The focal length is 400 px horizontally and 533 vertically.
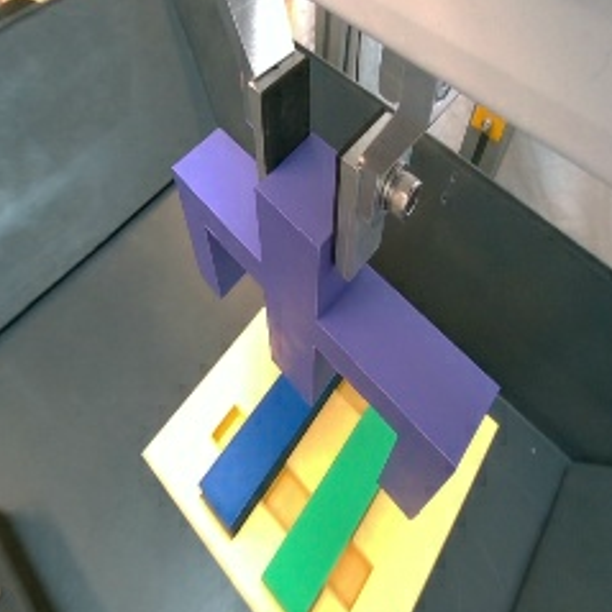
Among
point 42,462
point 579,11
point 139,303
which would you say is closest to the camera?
point 579,11

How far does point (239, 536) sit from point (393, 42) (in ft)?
1.023

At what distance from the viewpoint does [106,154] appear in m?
0.501

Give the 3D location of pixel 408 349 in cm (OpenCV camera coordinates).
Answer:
(4.0, 1.3, 15.7)

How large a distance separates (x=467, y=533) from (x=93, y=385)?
1.311 ft

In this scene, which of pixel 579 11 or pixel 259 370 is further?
pixel 259 370

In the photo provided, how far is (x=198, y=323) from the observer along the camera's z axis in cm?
46.3

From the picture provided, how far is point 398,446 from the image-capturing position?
0.542 ft

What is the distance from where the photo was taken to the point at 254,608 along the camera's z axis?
0.303 metres

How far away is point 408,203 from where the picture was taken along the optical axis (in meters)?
0.117

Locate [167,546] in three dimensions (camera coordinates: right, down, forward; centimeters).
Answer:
(-12.8, 16.8, 36.6)

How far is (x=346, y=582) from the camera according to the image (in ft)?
1.067

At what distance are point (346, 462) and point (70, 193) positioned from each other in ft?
1.347

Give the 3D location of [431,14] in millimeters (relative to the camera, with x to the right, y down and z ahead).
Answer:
(22, -38, 70)

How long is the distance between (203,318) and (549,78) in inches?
17.14

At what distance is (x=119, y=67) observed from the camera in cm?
50.8

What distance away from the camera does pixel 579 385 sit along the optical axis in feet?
1.214

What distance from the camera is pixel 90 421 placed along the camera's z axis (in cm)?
41.0

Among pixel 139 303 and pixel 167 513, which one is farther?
pixel 139 303

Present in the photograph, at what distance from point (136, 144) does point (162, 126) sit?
0.041 m

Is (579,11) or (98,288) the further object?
(98,288)

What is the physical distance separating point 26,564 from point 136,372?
159 millimetres

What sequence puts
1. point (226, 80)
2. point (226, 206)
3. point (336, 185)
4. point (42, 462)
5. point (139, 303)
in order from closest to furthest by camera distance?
1. point (336, 185)
2. point (226, 206)
3. point (42, 462)
4. point (139, 303)
5. point (226, 80)
